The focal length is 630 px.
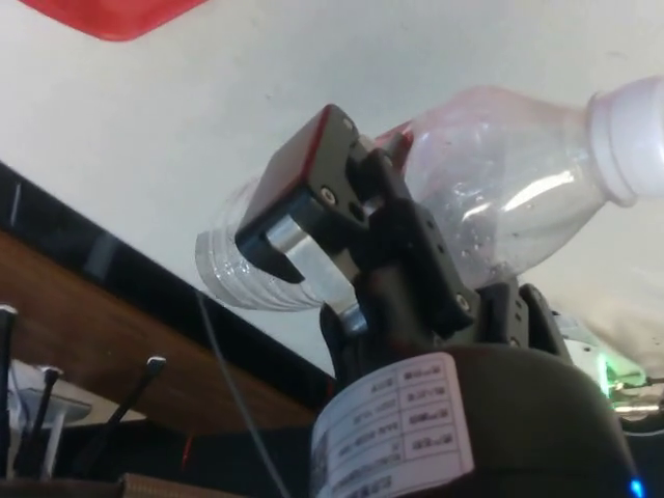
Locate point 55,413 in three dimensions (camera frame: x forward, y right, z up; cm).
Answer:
(151.1, -66.1, -36.3)

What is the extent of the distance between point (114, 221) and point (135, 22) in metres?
0.287

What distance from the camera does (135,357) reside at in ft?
3.685

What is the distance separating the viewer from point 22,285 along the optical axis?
3.049 feet

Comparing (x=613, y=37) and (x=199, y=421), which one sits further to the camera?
(x=199, y=421)

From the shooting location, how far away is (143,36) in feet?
1.531

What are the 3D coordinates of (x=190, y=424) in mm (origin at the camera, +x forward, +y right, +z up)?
(1445, -327, -375)

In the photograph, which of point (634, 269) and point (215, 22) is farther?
point (634, 269)

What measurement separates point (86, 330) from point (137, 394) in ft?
0.487

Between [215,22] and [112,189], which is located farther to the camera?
[112,189]

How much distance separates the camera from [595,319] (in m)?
0.752

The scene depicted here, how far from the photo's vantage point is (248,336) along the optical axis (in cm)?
103.9

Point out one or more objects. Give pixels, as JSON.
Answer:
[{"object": "white label", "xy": [400, 427]}]

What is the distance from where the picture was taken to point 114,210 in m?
0.665

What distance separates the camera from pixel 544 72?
0.458 meters

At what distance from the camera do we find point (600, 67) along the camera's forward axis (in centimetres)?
45.0

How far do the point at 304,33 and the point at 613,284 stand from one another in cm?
44.6

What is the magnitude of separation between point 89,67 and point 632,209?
18.91 inches
